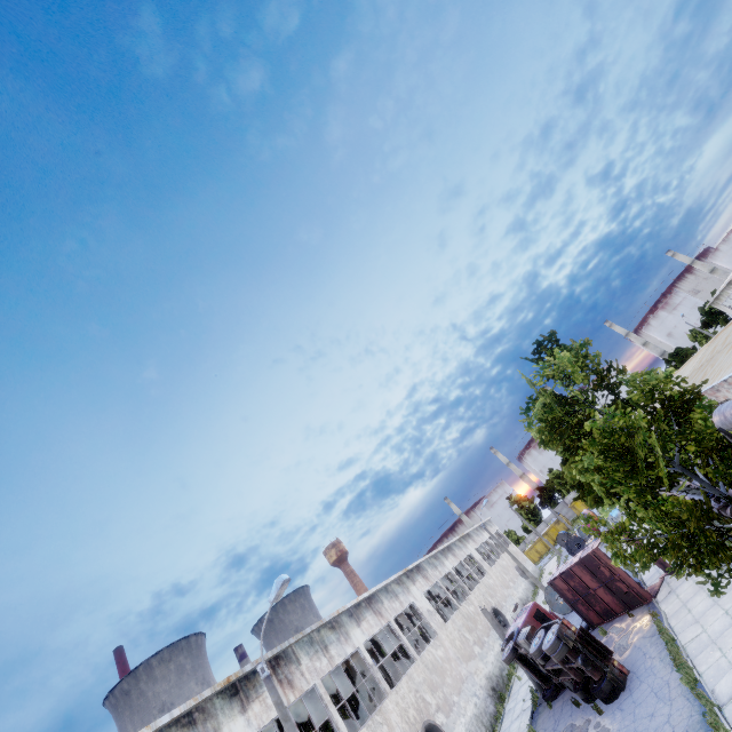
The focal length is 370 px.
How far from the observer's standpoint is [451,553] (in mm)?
39188

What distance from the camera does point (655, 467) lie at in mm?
8273

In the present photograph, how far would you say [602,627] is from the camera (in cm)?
1998

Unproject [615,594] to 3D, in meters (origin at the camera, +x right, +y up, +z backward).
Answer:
(13.53, -12.35, -19.81)

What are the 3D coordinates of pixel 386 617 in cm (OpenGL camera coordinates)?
(132, -1657, -2416)

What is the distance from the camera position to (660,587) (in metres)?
18.7

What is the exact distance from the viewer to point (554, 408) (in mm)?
9445

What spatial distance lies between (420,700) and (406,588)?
26.6 feet

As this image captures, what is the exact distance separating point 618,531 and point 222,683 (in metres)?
15.4

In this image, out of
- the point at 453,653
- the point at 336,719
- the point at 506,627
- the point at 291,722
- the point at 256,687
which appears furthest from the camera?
the point at 506,627

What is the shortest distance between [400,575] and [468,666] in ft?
23.3

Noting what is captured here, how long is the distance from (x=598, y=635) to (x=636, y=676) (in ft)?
23.0

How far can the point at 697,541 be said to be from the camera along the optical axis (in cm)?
777

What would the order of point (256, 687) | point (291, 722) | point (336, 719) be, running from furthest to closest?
point (336, 719), point (256, 687), point (291, 722)

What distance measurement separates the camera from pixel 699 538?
290 inches

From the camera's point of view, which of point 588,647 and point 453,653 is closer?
point 588,647

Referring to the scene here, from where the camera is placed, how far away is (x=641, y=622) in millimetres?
17688

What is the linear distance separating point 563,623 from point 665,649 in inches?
139

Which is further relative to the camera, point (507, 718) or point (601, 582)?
point (507, 718)

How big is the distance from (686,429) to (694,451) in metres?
0.91

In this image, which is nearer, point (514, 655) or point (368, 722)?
point (368, 722)

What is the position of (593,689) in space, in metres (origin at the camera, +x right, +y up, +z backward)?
(9.37, -13.33, -15.10)

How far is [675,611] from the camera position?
16.0 metres
